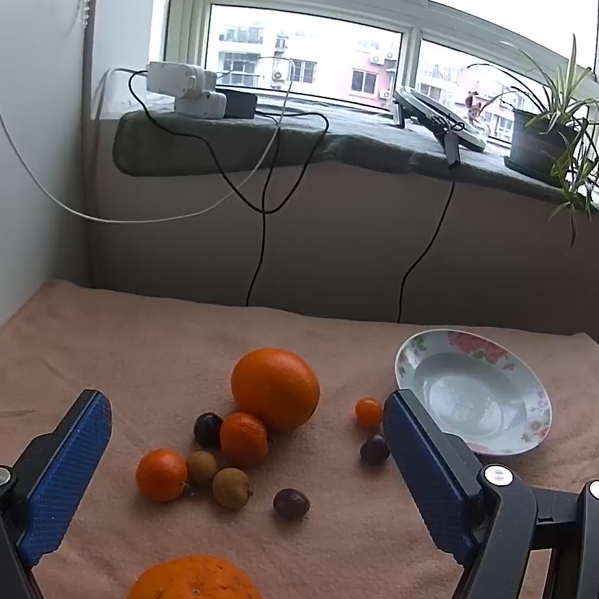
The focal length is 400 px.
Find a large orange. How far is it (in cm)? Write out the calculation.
Location: (274, 386)
Edge pixels: (236, 364), (314, 409)
Span in the image = √((314 − 236)² + (409 − 364)²) = 90 px
Real span ≈ 7.1 cm
Depth = focal length × real span / span in the image = 400 × 7.1 / 90 = 31.6 cm
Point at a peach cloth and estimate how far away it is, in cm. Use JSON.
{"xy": [358, 586], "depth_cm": 19.7}
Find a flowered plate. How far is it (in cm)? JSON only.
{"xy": [477, 389], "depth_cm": 36.5}
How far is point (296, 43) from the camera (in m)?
1.118
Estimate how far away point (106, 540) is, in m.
0.211
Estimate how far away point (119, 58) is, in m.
0.558
